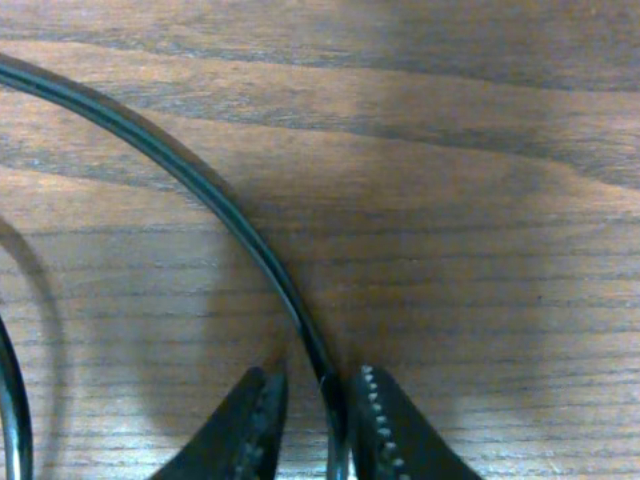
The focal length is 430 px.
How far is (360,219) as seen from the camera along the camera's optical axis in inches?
3.64

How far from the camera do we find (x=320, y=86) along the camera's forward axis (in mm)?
92

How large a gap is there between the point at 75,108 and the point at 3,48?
21 mm

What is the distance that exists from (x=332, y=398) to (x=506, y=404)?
0.038 meters

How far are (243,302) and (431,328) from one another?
4.1 centimetres

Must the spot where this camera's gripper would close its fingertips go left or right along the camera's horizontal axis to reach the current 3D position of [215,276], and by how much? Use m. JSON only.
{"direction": "left", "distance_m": 0.021}

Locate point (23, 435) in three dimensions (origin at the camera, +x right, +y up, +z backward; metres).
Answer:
(-0.066, -0.043, -0.095)

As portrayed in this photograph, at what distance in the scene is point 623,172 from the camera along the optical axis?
91 mm

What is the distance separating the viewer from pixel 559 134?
91 mm

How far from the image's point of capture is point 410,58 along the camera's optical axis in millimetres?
91

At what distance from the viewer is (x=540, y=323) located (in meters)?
0.093

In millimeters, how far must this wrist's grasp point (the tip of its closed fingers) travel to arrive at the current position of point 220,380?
20

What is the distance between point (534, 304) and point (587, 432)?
3.1 cm

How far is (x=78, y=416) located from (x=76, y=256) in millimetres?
36

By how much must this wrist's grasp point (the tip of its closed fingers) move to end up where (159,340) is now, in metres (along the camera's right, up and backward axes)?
(-0.034, 0.012, 0.000)

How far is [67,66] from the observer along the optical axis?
0.093 m

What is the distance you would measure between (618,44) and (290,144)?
0.071 m

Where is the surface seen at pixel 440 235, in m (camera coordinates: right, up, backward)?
(0.026, 0.001, -0.092)

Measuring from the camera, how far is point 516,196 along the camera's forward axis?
92 millimetres

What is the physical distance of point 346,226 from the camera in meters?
0.093

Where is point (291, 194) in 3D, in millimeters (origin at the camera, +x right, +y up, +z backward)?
(-6, 10, -93)
